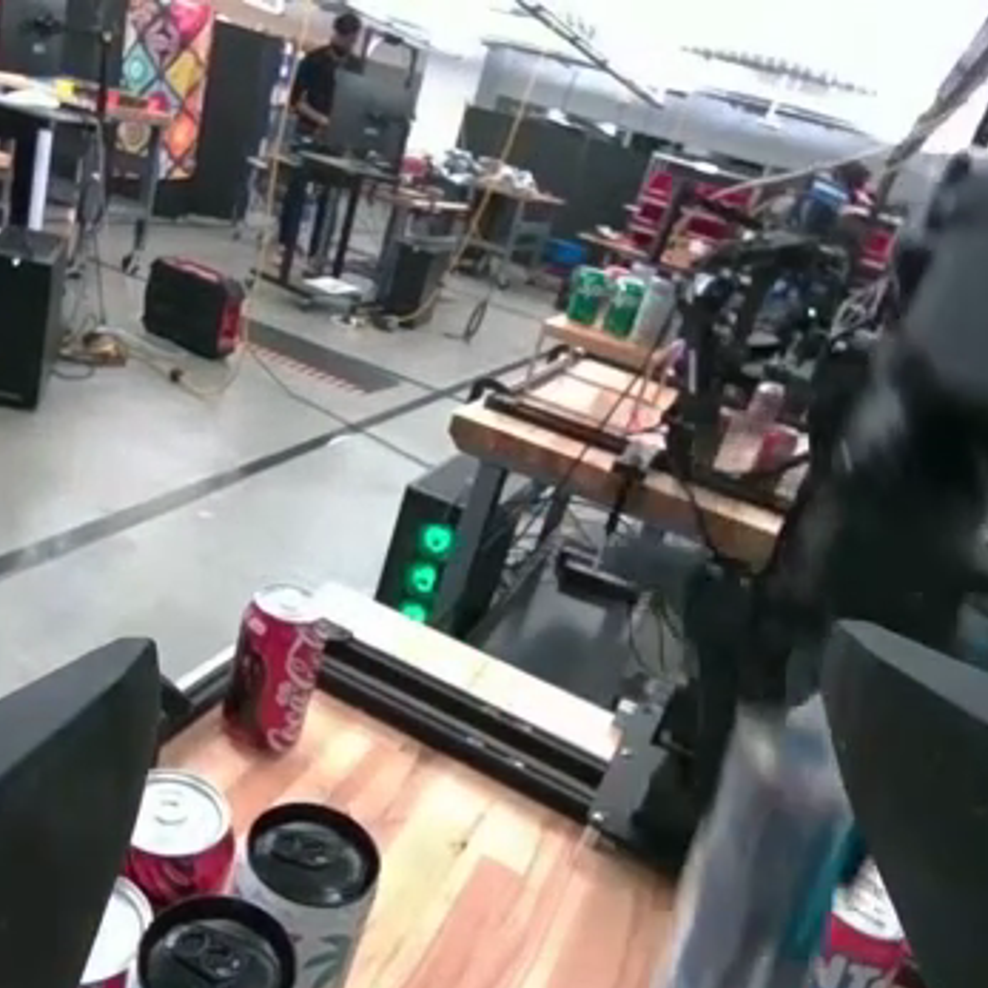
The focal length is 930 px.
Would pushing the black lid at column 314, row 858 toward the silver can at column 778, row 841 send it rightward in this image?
yes
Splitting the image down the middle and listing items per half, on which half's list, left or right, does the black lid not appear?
right
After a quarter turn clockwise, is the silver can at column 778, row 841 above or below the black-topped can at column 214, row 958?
below
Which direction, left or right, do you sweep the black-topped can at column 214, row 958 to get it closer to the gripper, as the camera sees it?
right
